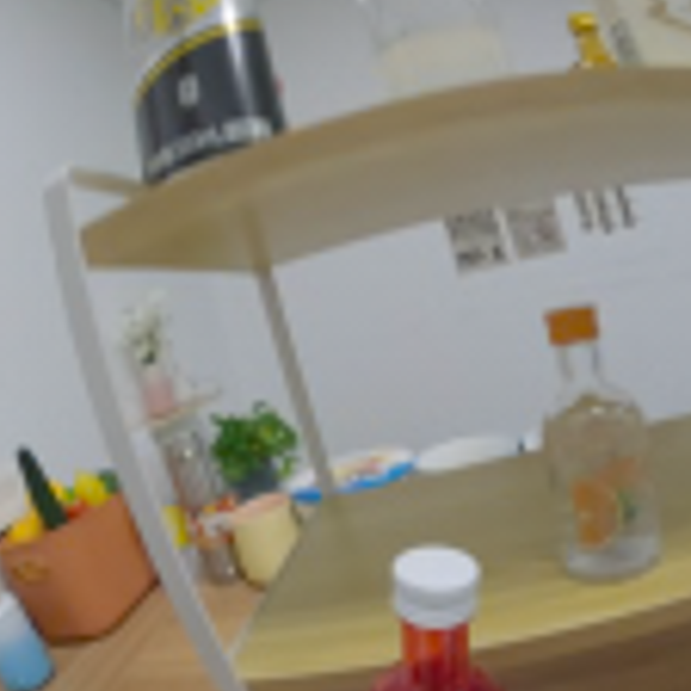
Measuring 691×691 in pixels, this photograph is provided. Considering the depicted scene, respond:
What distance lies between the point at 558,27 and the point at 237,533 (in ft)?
7.01

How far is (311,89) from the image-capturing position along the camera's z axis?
1.96m

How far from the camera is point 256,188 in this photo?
159 millimetres

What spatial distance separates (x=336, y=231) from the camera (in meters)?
0.28

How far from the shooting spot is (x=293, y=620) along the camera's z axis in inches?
7.96

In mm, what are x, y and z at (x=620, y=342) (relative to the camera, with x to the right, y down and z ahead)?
(998, -46, 1813)

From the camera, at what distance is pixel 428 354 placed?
76.88 inches

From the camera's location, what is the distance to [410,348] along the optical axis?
1.96 m

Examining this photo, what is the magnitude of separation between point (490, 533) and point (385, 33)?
0.21 metres

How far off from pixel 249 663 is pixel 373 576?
7.0cm

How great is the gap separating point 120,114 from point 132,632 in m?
1.69

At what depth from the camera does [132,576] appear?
63.1 centimetres

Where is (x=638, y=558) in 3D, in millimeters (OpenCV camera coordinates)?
(101, 71, 156)

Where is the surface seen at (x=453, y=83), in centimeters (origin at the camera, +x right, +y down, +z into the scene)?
(3.1, -8.6, 15.6)

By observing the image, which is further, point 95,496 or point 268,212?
point 95,496

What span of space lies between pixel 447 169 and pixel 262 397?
1.94 meters

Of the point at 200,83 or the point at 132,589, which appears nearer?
the point at 200,83

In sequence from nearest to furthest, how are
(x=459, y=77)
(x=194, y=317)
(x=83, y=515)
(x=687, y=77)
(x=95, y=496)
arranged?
(x=687, y=77), (x=459, y=77), (x=83, y=515), (x=95, y=496), (x=194, y=317)

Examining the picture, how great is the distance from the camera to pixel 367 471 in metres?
0.57

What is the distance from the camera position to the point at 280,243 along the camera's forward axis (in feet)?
0.90

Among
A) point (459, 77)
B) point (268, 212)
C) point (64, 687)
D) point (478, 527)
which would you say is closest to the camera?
point (459, 77)

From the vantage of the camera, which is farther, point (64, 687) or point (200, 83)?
point (64, 687)

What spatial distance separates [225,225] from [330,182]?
0.143 feet
